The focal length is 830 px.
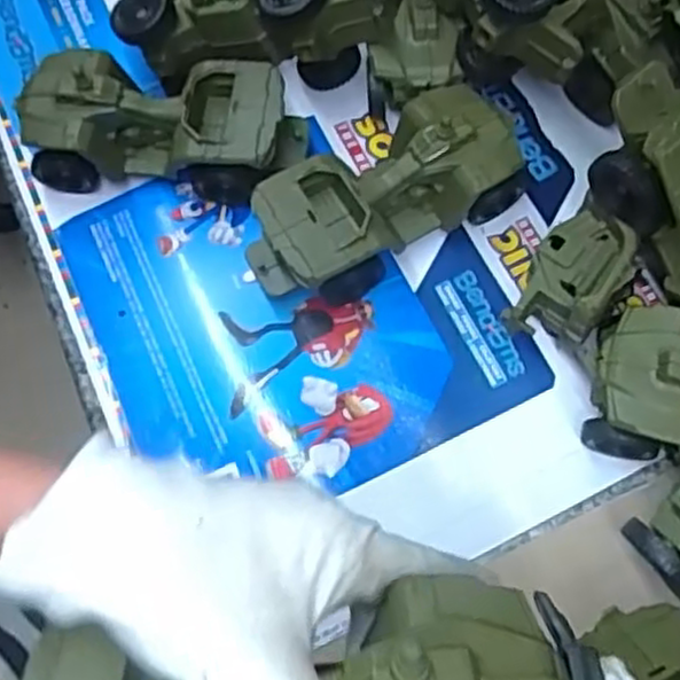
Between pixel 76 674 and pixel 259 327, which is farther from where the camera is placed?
pixel 259 327

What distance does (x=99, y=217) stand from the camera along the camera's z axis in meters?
0.580

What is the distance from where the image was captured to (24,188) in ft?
1.954

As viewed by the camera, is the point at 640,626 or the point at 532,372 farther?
the point at 532,372

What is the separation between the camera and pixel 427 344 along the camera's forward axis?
1.795 feet

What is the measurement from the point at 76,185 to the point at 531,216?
1.053 feet

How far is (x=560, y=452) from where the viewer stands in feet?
1.719

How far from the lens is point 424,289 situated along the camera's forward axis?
0.559m

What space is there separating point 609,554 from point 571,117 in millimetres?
305

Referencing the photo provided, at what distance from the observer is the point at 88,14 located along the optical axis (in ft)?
2.151

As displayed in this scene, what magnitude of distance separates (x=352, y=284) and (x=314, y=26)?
0.167m

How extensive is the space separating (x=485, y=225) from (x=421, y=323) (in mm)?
86

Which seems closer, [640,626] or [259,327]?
[640,626]

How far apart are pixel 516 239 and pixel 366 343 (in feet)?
0.421

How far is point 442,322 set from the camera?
55.3 cm

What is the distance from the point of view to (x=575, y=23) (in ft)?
1.623

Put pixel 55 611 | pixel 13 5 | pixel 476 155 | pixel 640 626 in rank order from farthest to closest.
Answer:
pixel 13 5 > pixel 476 155 > pixel 640 626 > pixel 55 611

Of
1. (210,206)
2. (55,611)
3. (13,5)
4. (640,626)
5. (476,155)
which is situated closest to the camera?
(55,611)

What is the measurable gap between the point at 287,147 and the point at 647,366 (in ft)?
0.887

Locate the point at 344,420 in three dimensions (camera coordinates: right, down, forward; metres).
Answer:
(0.003, 0.050, 0.533)

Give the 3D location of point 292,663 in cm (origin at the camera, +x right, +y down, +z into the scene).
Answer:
(-1.4, 9.7, 25.9)

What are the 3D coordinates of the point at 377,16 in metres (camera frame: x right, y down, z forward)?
(0.024, -0.208, 0.517)

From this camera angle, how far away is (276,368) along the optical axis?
54.3cm
